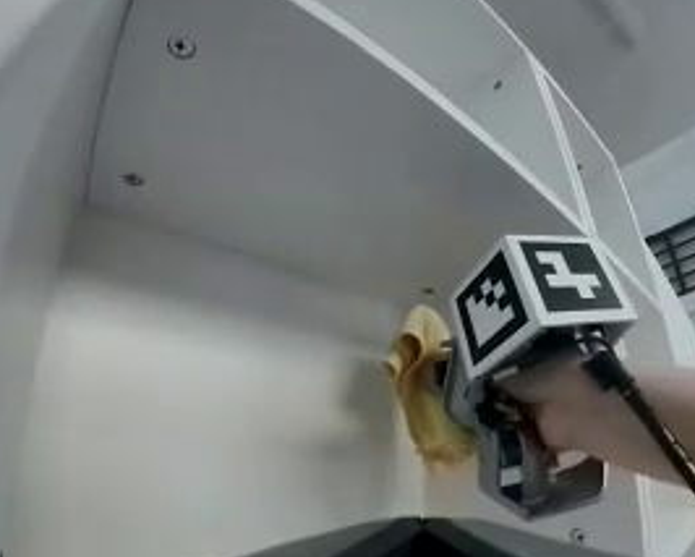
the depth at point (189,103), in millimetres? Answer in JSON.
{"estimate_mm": 235}
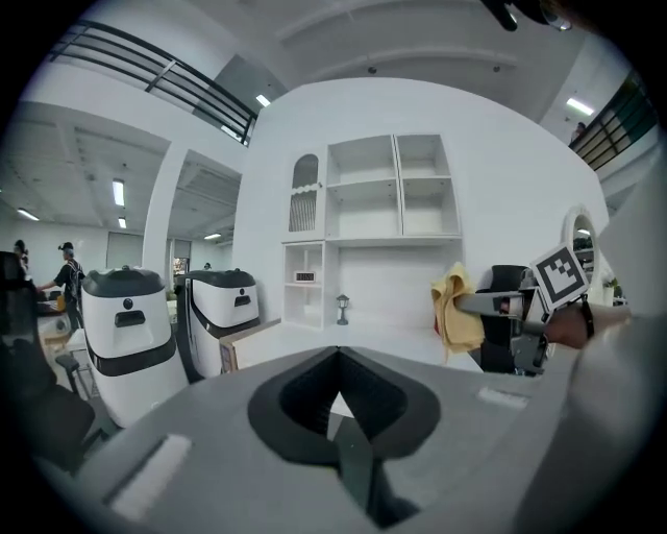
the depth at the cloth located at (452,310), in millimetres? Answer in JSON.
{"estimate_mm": 221}
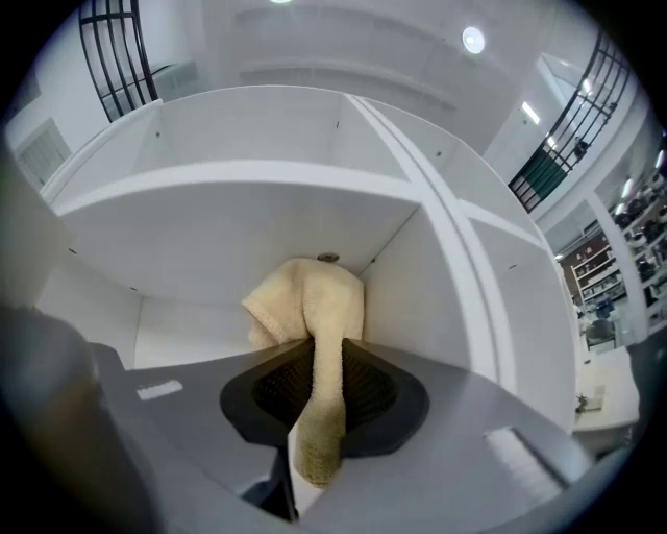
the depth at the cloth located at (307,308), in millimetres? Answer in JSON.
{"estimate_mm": 105}
